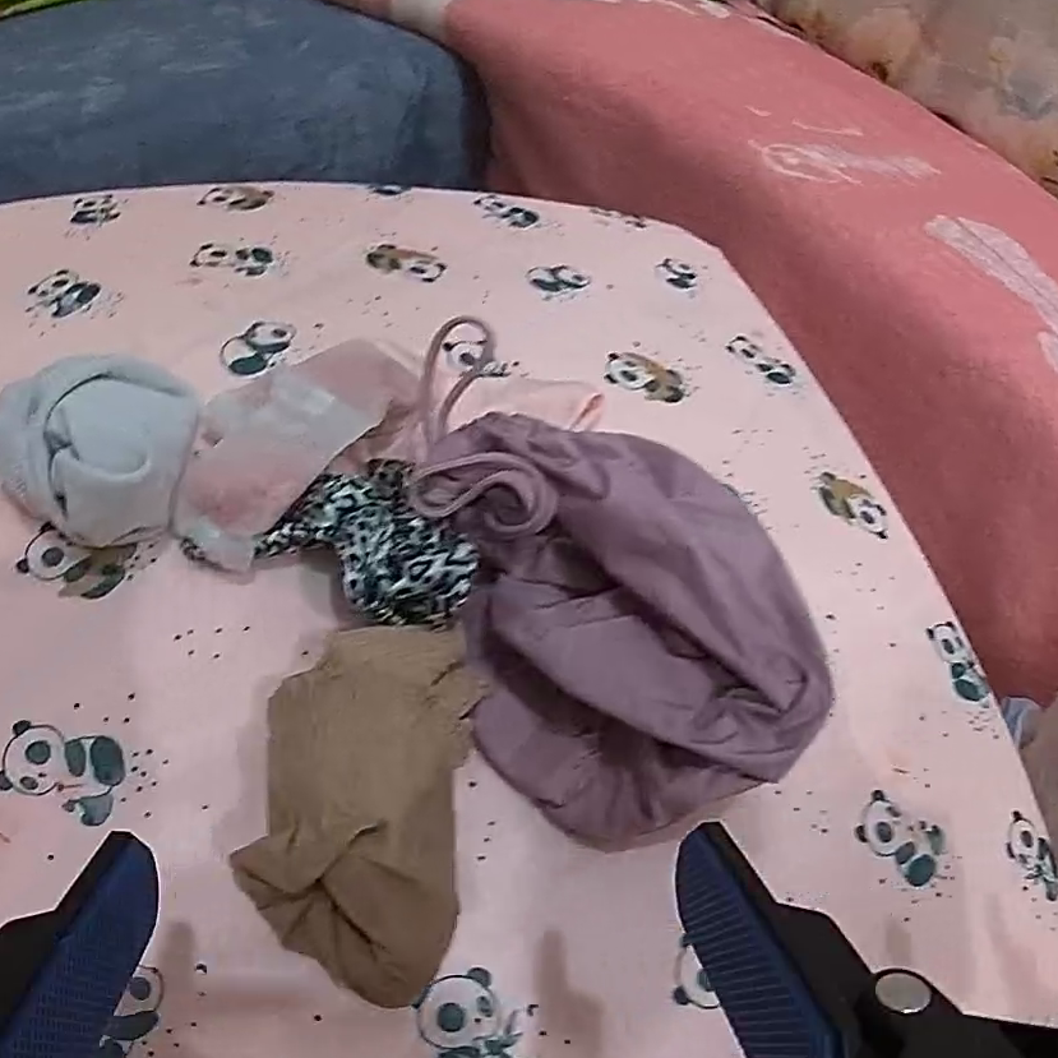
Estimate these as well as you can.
Suppose the tan stocking gets towed away from the light blue sock ball. Which side of the tan stocking is at the back, right or left?
left
If the tan stocking is tapped gently on its right side as the camera sees it, so it shifts a bit, are the light blue sock ball and the tan stocking further apart or closer together afterwards?
closer together
